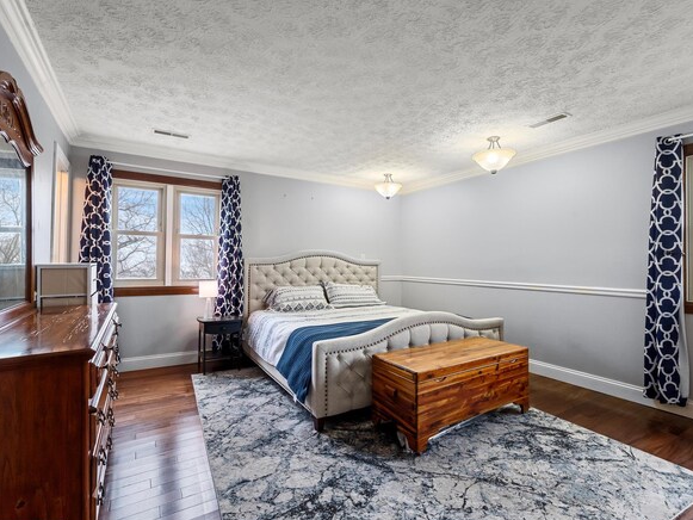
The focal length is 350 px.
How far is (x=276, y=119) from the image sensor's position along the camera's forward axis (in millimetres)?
3249

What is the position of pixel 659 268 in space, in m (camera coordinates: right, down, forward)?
(2.72, 0.08, 2.93)

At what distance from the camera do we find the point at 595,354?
3.47 metres

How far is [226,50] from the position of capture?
2.21 meters

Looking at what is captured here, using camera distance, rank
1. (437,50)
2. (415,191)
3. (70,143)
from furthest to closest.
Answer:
(415,191) > (70,143) > (437,50)

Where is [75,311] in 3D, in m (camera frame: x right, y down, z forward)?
(-1.61, 0.31, 2.09)

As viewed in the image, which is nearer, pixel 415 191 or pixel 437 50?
pixel 437 50

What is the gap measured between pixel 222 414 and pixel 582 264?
383 centimetres

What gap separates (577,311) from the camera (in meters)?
3.62

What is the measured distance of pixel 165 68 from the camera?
2441 millimetres

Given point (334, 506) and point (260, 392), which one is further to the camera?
point (260, 392)

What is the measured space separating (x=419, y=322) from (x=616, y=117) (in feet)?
8.48

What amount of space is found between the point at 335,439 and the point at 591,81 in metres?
3.21

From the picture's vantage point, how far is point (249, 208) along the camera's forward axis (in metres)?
4.67

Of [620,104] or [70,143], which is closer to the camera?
[620,104]

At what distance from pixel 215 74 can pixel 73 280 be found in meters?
1.71

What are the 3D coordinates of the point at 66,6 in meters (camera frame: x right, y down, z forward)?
(-1.46, -1.32, 1.87)

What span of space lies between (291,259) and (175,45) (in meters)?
2.98

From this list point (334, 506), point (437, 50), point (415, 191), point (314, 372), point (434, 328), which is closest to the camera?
point (334, 506)

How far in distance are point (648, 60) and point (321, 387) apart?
3.14 metres

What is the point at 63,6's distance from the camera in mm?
1870

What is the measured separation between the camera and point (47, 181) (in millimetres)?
2718

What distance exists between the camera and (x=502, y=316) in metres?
4.33
